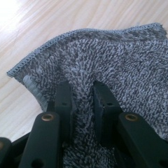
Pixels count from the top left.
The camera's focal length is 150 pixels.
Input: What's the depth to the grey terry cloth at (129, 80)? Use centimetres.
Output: Approximately 12.8 centimetres.
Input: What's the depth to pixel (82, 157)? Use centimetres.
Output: Approximately 8.7 centimetres.
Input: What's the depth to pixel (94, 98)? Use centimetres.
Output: Approximately 9.8 centimetres.
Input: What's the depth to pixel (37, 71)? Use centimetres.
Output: Approximately 11.1 centimetres.
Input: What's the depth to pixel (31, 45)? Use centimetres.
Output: Approximately 19.3 centimetres.
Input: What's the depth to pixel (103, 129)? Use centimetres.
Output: Approximately 8.1 centimetres.
